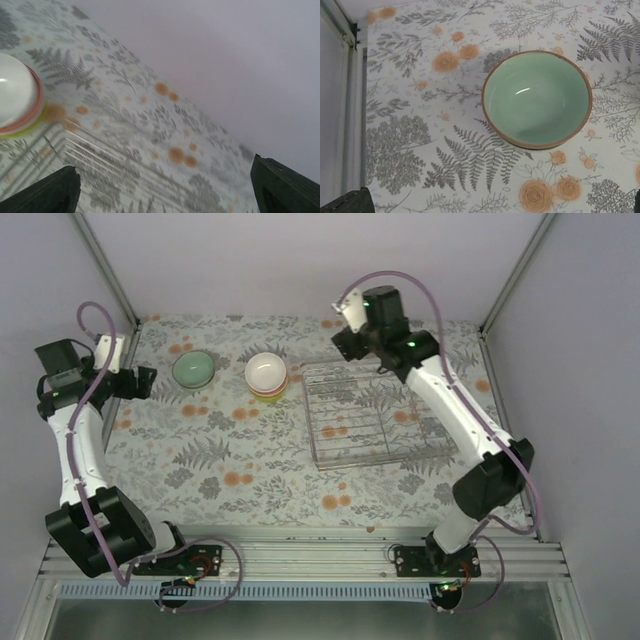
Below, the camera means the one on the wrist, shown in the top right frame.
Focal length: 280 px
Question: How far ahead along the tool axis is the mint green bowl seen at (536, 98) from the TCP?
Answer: 0.249 metres

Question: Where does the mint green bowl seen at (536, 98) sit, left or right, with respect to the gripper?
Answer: right

